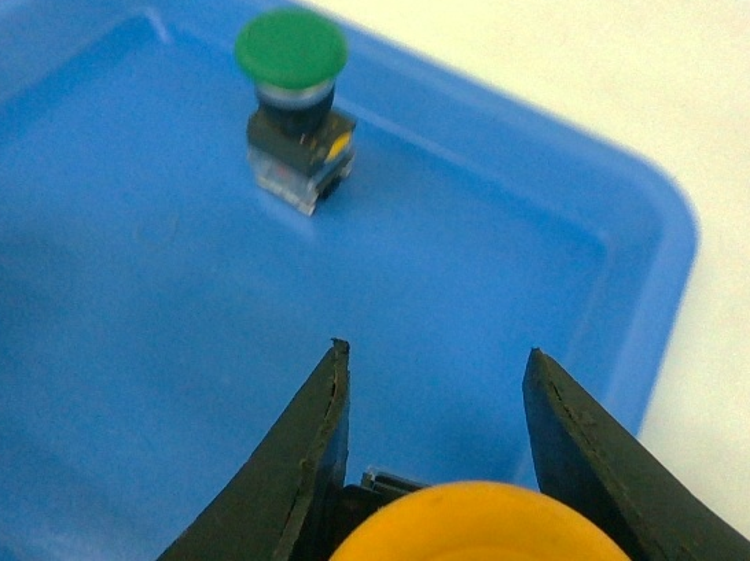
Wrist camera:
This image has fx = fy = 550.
If the barely visible yellow-capped button @ [470, 520] were moved slightly leftward in the frame, would it get farther from the green button @ [290, 47] in the image?
Answer:
No.
If a vertical crop line were drawn between the barely visible yellow-capped button @ [470, 520] and the green button @ [290, 47], which side, right or left, should you keep to retain the barely visible yellow-capped button @ [470, 520]?
Answer:
Right.
